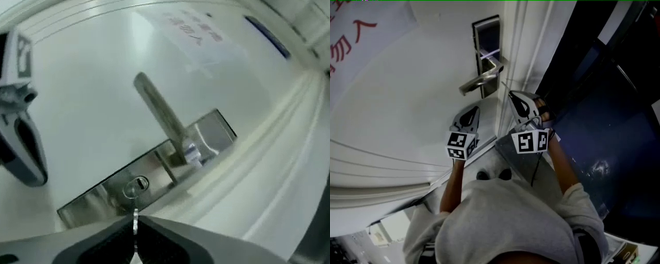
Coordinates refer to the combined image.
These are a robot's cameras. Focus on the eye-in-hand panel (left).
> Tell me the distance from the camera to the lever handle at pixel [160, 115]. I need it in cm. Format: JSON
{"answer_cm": 15.6}
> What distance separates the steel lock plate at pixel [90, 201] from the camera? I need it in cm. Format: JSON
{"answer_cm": 15.0}
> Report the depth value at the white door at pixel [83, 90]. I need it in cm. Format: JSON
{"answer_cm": 20.4}
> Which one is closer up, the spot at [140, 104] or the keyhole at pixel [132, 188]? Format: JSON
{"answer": "keyhole at pixel [132, 188]"}
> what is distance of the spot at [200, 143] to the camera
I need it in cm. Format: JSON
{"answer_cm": 21.9}
